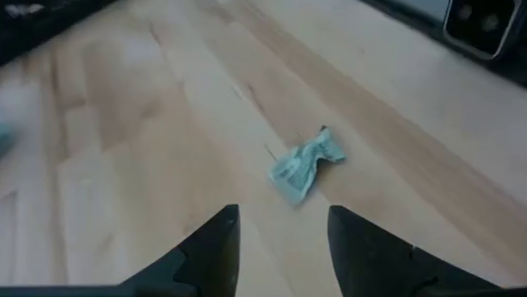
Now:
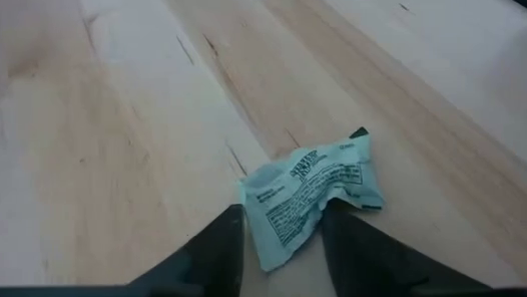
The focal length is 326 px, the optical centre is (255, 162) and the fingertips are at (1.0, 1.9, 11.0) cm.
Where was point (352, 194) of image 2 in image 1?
[325, 158]
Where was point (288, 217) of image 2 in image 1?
[298, 178]
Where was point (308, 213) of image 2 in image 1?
[308, 172]
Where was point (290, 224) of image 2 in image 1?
[300, 180]
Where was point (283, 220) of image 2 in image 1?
[296, 180]
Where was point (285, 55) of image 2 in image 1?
[292, 90]
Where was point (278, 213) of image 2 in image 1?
[293, 179]
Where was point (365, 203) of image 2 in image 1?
[336, 158]
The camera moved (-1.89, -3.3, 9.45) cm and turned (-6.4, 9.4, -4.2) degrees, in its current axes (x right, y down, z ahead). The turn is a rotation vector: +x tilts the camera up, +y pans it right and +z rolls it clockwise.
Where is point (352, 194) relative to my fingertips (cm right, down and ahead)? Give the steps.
Same point in image 1: (325, 158)
Lens distortion: small
Without the rotation = (325, 158) rotated by (6.4, -9.4, 4.2) degrees = (272, 125)
Disparity in x = 272 − 352 = -80 px
Pixels from centre = 272 − 255 = 17 px
Depth = (focal length × move right − pixels from centre × move ahead) / disparity = (326 × (-1.89) − 17 × 9.45) / (-80) = (-616.14 − 160.65) / (-80) = -776.79 / (-80) = 9.7 cm
Right of the camera = (x − centre x) × depth / focal length = (352 − 255) × 9.7 / 326 = 2.9 cm
Down from the camera = (y − centre y) × depth / focal length = (194 − 162) × 9.7 / 326 = 1.0 cm
Offset = (right, down, depth) − fingertips = (2.9, 1.0, 9.7) − (1.0, 1.9, 11.0) = (1.9, -0.9, -1.3) cm
If I closed now, would that point be between the fingertips? maybe
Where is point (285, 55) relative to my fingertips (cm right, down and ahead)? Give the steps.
Same point in image 1: (292, 90)
Lens distortion: small
Without the rotation = (292, 90) rotated by (6.4, -9.4, 4.2) degrees = (245, 52)
Disparity in x = 245 − 285 = -40 px
Pixels from centre = 245 − 255 = -10 px
Depth = (focal length × move right − pixels from centre × move ahead) / disparity = (326 × (-1.89) − (-10) × 9.45) / (-40) = (-616.14 − (-94.5)) / (-40) = -521.64 / (-40) = 13.0 cm
Right of the camera = (x − centre x) × depth / focal length = (285 − 255) × 13.0 / 326 = 1.2 cm
Down from the camera = (y − centre y) × depth / focal length = (55 − 162) × 13.0 / 326 = -4.3 cm
Offset = (right, down, depth) − fingertips = (1.2, -4.3, 13.0) − (1.0, 1.9, 11.0) = (0.2, -6.2, 2.0) cm
If I closed now, would that point be between the fingertips? no
